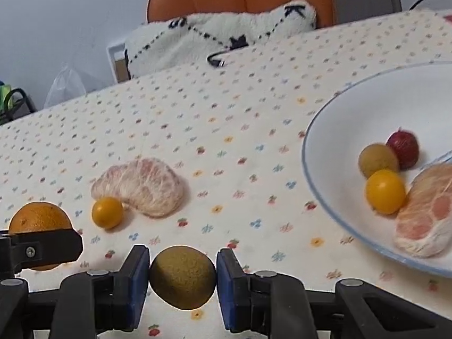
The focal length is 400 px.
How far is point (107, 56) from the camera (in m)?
1.797
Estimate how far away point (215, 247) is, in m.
0.246
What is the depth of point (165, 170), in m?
0.302
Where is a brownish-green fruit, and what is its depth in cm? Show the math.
Location: (183, 277)
Endpoints: (169, 305), (197, 249)
Size in pixels = sqrt((197 - 169)^2 + (305 - 249)^2) = 63 px
Physical size: about 2.0 cm
Depth = focal length * physical size / size in pixels = 400 * 2.0 / 63 = 12.7 cm
